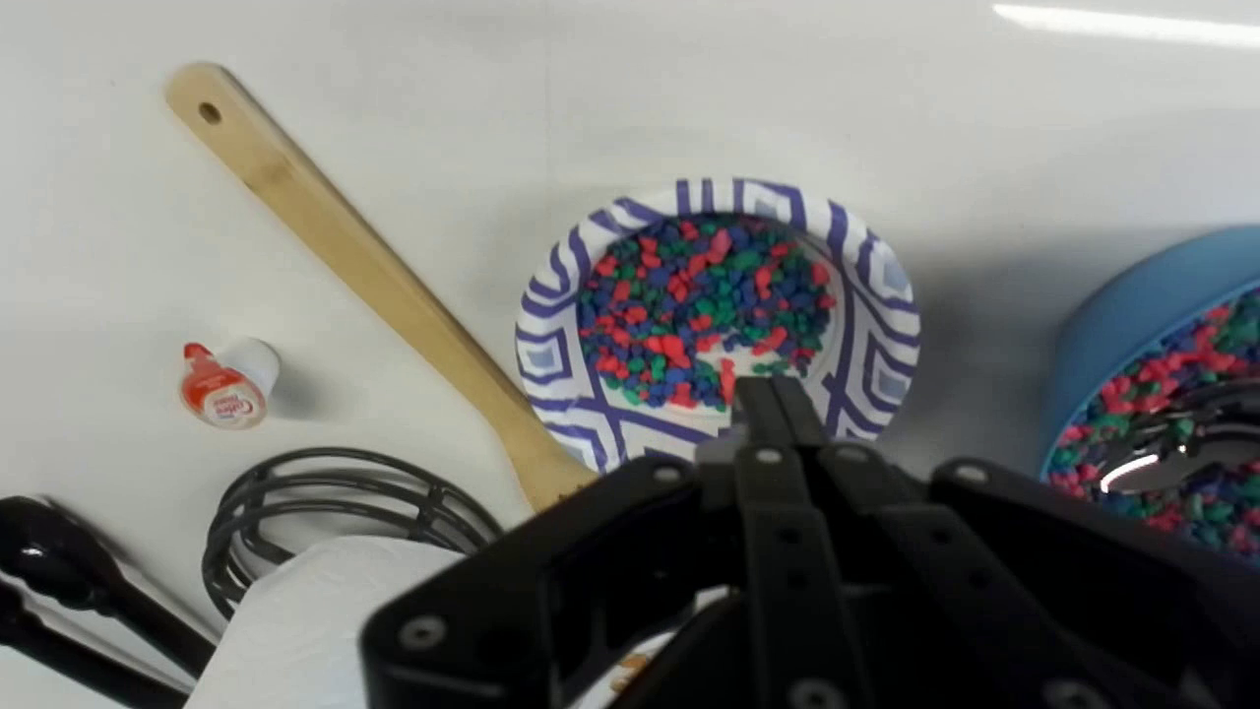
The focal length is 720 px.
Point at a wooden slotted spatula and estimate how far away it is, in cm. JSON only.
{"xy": [224, 116], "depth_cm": 25.3}
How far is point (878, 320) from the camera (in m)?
0.261
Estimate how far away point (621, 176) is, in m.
0.267
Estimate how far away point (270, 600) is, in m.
0.316
